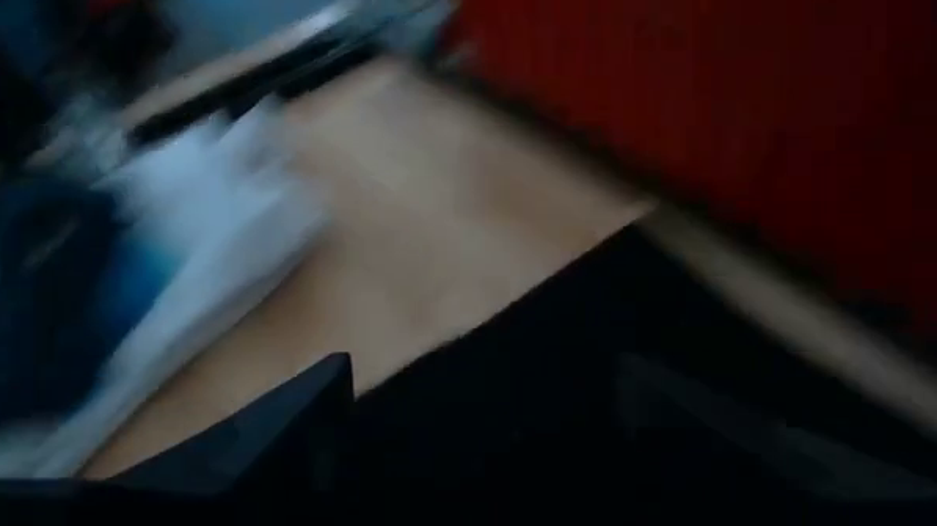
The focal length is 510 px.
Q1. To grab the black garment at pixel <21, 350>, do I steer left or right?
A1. left

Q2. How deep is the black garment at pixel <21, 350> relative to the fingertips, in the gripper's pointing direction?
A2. 0.133 meters in the pointing direction.

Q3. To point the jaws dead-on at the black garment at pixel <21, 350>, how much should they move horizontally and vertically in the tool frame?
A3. It's 0.224 meters left and 0.066 meters down in the gripper's frame.

